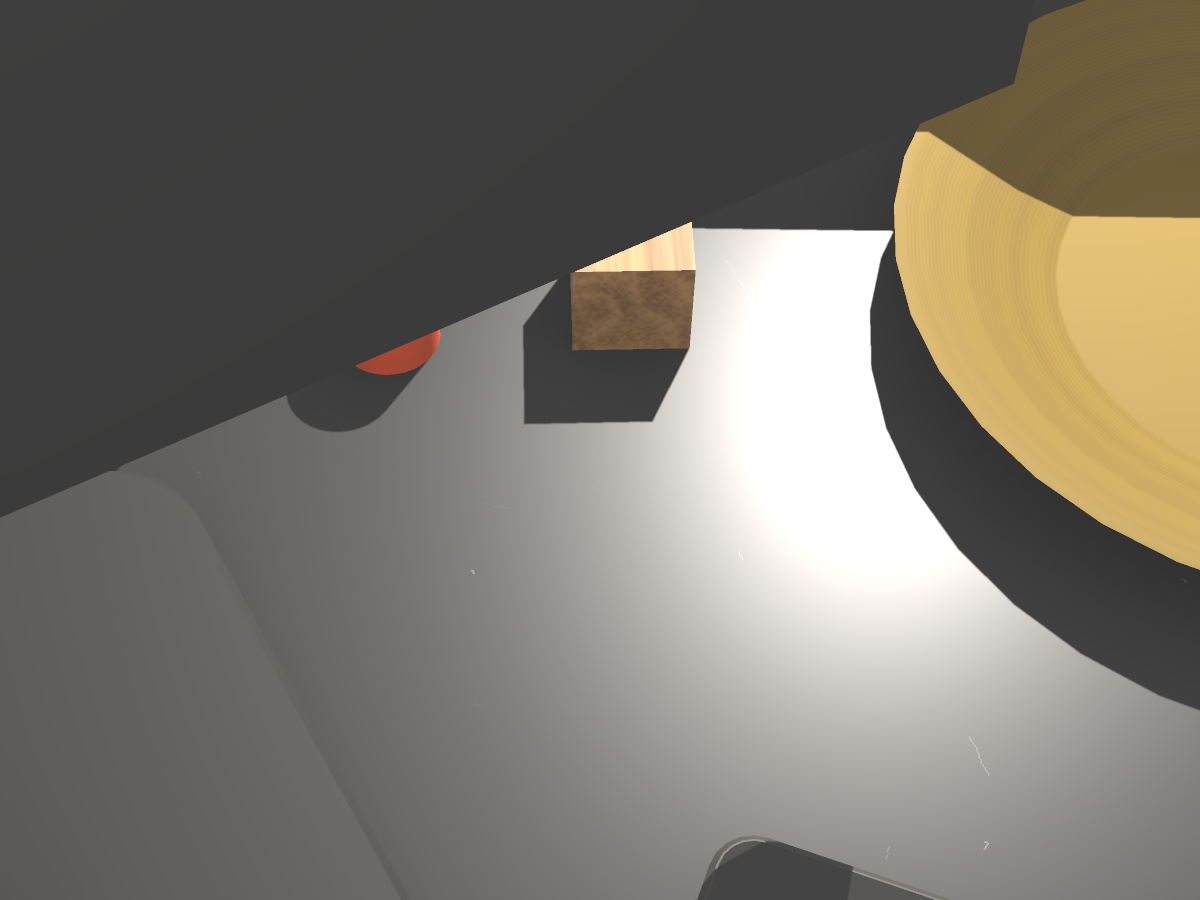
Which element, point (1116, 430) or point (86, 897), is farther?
point (1116, 430)

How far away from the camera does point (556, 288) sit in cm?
51.2

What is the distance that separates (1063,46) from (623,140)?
0.25 meters

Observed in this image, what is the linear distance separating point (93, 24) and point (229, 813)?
202 millimetres

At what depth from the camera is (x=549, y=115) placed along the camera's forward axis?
0.32 meters

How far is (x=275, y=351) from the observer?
0.33 metres

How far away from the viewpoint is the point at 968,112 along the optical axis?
525mm

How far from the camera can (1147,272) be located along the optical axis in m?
0.51

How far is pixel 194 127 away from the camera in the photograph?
28.2 centimetres

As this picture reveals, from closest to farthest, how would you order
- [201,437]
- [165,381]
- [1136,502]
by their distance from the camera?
[165,381] < [1136,502] < [201,437]

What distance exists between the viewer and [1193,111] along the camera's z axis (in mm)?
545

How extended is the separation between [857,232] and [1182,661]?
0.492 feet

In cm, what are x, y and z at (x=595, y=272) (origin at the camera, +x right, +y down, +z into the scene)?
(-0.1, -4.4, 47.5)

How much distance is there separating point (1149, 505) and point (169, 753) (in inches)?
9.16

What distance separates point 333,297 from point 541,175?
4.2 centimetres

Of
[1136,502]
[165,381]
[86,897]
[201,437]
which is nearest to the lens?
[165,381]

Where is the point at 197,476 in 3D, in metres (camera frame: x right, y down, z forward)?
(-0.100, 0.007, 0.474)

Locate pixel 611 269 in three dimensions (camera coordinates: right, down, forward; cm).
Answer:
(0.3, -4.5, 47.5)

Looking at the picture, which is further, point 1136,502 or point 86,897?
point 1136,502

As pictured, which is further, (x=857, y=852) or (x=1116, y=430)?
(x=1116, y=430)

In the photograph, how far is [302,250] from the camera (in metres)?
0.31

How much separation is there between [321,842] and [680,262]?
0.17 meters

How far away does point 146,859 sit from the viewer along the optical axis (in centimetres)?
40.3
